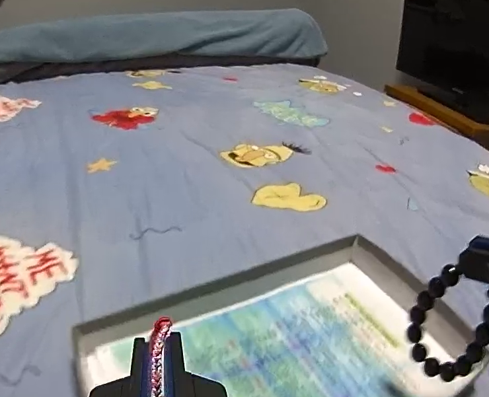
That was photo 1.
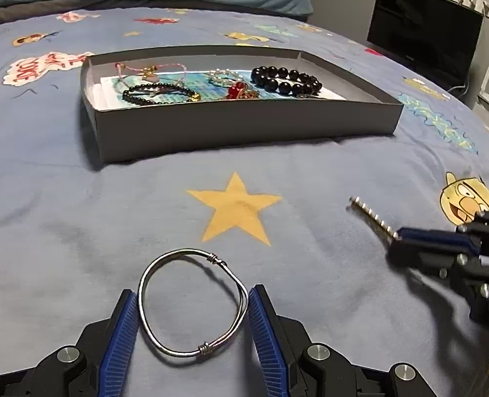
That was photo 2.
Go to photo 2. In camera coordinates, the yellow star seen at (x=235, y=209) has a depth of 0.165 m.
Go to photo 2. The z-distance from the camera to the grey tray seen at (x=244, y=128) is 0.206 m.
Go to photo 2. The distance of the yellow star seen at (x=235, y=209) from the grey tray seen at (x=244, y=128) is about 0.069 m.
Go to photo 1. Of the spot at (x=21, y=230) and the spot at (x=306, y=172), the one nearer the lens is the spot at (x=21, y=230).
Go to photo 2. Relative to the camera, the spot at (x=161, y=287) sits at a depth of 0.124 m.
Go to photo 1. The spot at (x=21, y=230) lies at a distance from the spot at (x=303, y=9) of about 2.491 m.
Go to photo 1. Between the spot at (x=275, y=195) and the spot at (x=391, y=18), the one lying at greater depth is the spot at (x=391, y=18).
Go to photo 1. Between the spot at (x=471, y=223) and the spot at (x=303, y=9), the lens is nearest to the spot at (x=471, y=223).
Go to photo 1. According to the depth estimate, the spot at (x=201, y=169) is 0.593 m from the camera.
